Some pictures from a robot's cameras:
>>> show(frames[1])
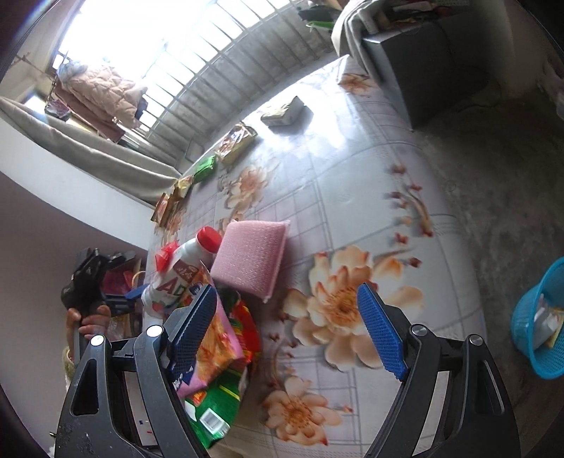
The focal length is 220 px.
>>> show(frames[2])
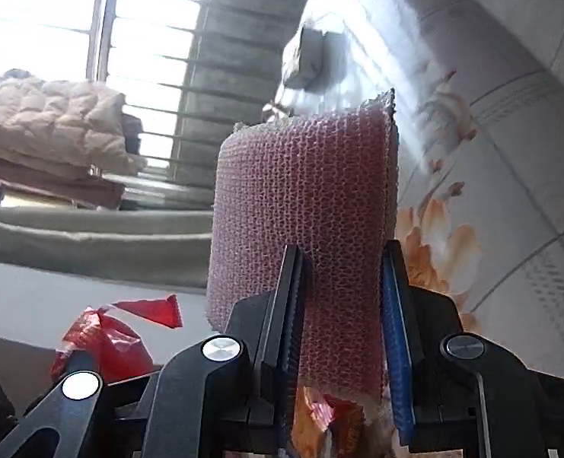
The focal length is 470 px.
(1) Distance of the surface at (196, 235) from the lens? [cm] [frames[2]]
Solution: approx. 168.6 cm
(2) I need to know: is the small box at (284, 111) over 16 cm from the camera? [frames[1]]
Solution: yes
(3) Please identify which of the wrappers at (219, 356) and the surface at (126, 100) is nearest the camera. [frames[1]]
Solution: the wrappers at (219, 356)
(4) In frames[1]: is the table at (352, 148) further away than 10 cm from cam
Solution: yes
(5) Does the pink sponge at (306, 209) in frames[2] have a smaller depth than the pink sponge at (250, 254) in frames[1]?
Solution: yes
